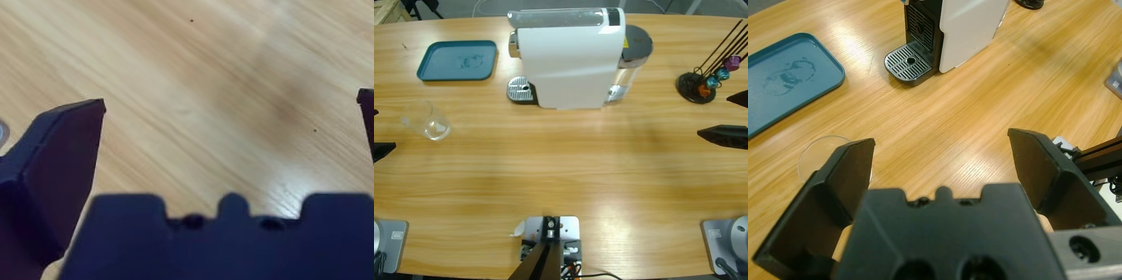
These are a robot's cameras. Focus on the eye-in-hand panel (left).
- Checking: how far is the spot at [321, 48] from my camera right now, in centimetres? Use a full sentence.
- Along the camera's viewing axis, the spot at [321, 48] is 29.2 centimetres out.
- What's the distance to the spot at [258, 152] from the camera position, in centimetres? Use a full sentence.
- The spot at [258, 152] sits 29.9 centimetres from the camera.
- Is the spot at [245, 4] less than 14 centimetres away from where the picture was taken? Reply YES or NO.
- NO
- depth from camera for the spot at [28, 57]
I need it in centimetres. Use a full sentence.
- Looking through the camera, the spot at [28, 57] is about 35.6 centimetres away.
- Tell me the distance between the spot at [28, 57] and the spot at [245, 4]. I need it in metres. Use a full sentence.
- Measured point to point, the spot at [28, 57] and the spot at [245, 4] are 0.229 metres apart.
